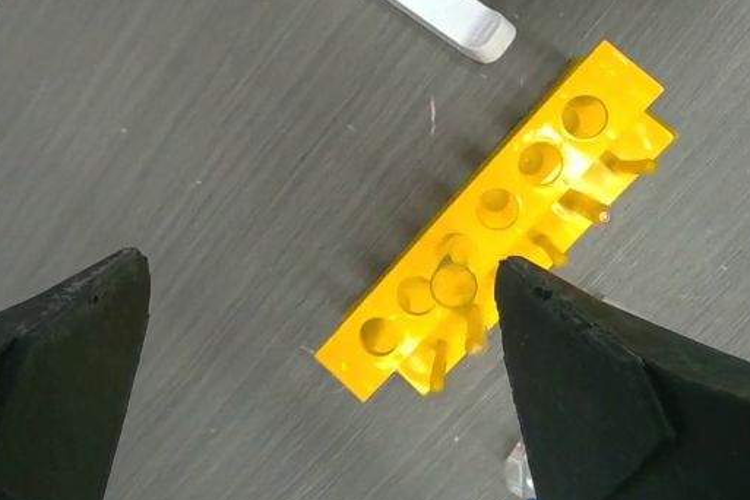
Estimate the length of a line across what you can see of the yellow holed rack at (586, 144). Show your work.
Real size ~ 22.6 cm
Opposite edges: (357, 395), (650, 77)
Size in pixels = sqrt((650 - 357)**2 + (395 - 77)**2) = 432 px
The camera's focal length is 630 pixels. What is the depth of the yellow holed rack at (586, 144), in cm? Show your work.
Depth = focal length * real size / size in pixels = 630 * 22.6 / 432 = 33.0 cm
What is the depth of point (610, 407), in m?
0.09
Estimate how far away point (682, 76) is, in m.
0.39
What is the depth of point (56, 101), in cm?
48.7
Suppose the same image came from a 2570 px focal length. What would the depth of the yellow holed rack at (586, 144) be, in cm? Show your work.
Depth = focal length * real size / size in pixels = 2570 * 22.6 / 432 = 134.4 cm
